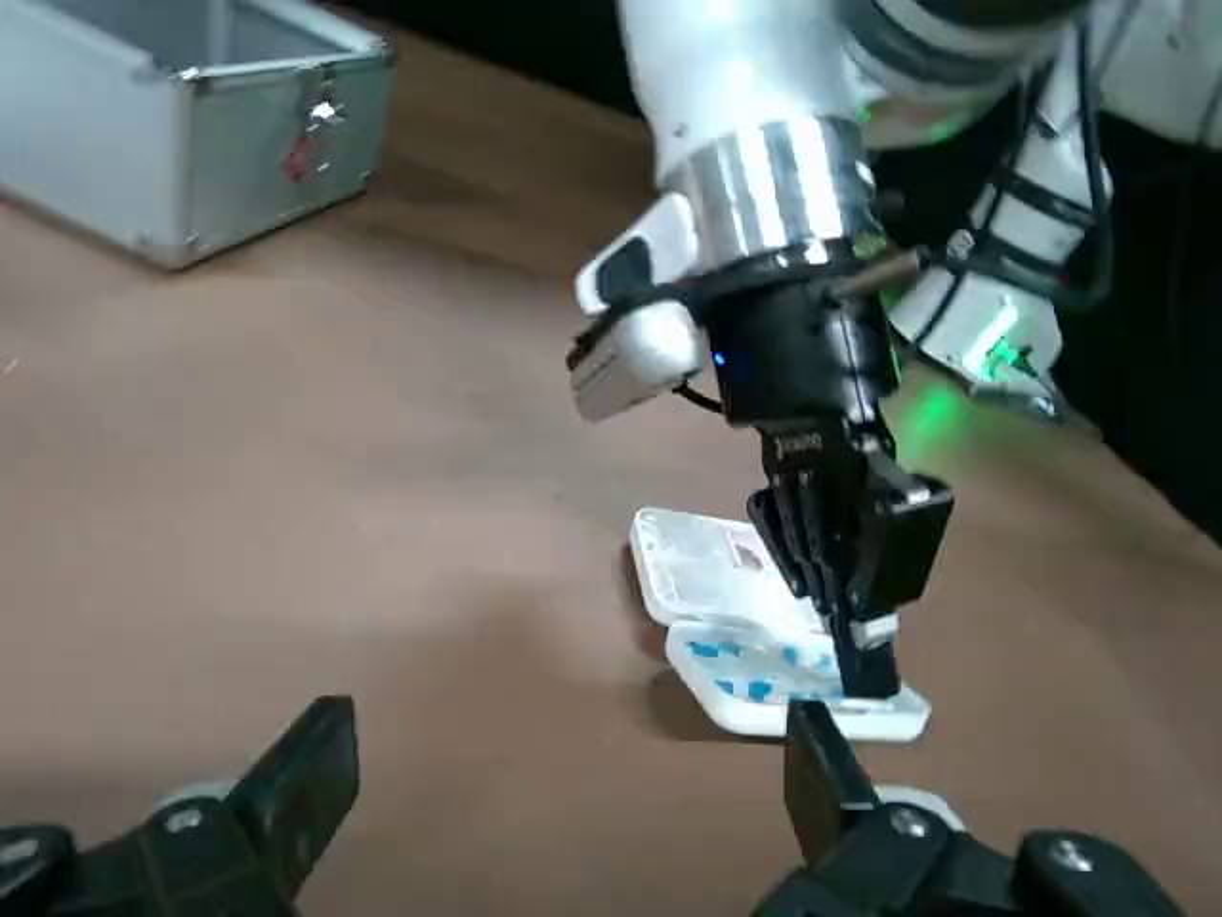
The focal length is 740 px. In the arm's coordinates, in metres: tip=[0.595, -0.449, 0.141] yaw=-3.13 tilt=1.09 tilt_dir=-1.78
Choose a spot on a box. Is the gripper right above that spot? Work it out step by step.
Box: at (755, 660)
Spot straight below the gripper: below the image
Gap right in the image ≈ 0.127 m
Gap up in the image ≈ 0.136 m
Image right, in the arm's axes = (cos(yaw), sin(yaw)) = (cos(-3.13), sin(-3.13)) = (-1.000, -0.012)
Image up, in the arm's axes = (-sin(yaw), cos(yaw)) = (0.012, -1.000)
Move = gap right × image right + gap up × image up = 0.127 × (-1.000, -0.012) + 0.136 × (0.012, -1.000) = (-0.125, -0.138) m
Goal = tip + move = (0.595, -0.449) + (-0.125, -0.138) = (0.470, -0.587) m
Distance to move = √((-0.125)² + (-0.138)²) = 0.186 m
Lined up (within 0.02 m)? 0.186 ≥ 0.02, so no
